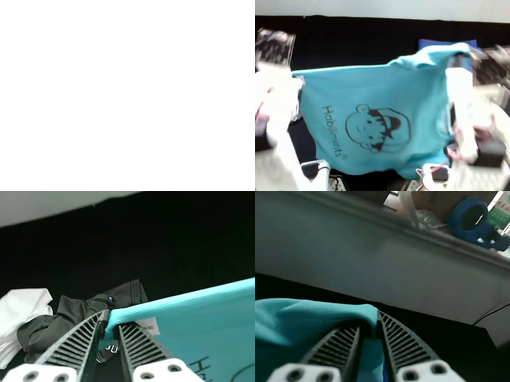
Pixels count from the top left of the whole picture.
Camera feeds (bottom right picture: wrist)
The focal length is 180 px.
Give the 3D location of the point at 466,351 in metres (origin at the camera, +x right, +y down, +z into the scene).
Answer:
(0.272, 0.214, 0.577)

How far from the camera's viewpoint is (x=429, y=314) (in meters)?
0.616

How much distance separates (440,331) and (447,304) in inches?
3.88

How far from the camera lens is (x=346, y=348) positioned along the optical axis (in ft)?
0.311

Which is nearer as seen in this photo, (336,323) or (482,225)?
(336,323)

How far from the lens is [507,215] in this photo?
0.462 m

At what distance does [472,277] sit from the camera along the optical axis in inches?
20.15

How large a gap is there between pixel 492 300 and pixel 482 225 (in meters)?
0.244

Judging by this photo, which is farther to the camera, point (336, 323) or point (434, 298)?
point (434, 298)

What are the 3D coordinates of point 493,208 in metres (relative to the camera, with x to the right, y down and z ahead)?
(0.284, -0.191, 0.457)

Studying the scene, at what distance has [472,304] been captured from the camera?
57.6cm

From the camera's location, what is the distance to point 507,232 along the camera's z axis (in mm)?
476

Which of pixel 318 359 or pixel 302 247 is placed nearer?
pixel 318 359

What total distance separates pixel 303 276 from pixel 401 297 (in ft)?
0.991

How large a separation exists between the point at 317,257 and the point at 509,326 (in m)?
0.669

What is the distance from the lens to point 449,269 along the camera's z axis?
50.0 centimetres

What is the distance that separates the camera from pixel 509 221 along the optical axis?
0.468m
